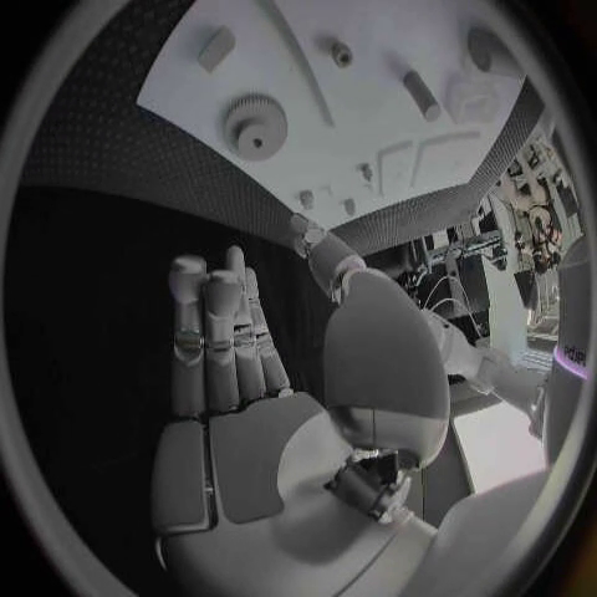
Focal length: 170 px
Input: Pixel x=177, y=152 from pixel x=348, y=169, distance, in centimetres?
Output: 21.9cm
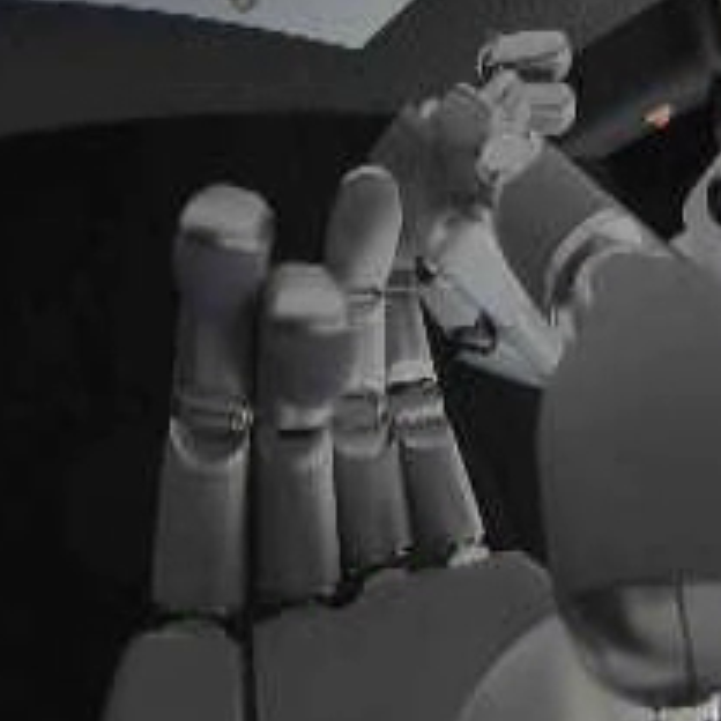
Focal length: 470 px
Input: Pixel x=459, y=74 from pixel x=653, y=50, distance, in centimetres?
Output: 91.9cm
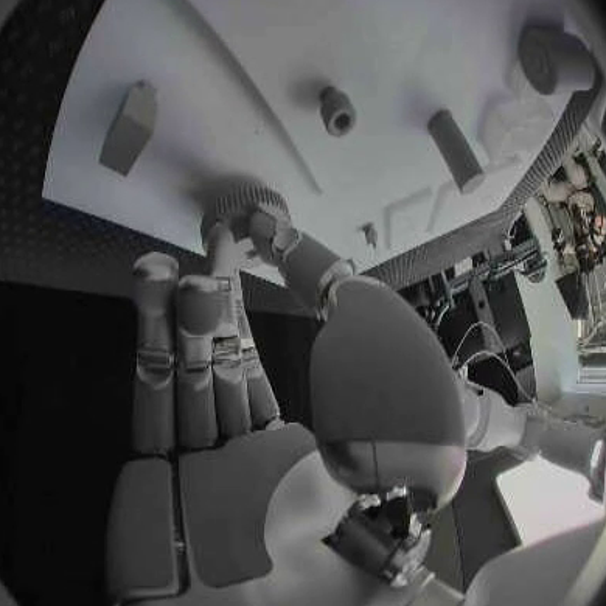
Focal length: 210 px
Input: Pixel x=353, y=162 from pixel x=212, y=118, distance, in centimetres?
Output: 8.1cm
